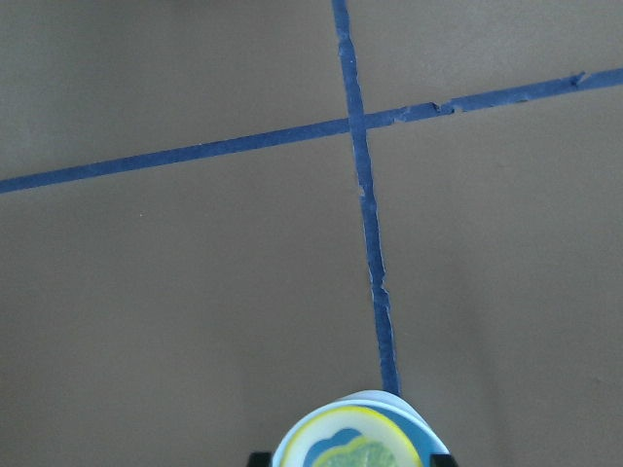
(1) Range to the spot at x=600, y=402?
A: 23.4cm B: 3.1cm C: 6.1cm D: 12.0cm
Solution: A
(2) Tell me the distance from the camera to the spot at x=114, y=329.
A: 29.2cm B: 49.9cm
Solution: A
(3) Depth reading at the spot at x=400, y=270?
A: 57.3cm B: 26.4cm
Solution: B
